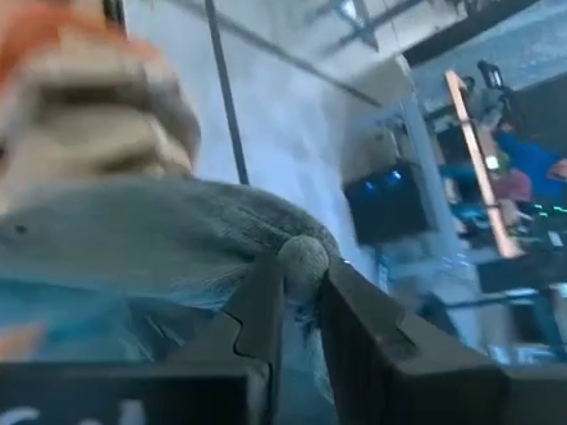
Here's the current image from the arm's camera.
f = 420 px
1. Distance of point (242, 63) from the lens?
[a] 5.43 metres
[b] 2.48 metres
b
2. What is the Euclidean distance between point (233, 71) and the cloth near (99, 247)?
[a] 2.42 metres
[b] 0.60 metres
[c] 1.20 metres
a
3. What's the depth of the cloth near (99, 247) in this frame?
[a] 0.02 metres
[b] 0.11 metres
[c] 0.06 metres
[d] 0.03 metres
b
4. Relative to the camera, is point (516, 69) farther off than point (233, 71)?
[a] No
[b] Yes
b
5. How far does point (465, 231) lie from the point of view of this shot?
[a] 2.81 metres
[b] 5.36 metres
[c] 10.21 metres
a
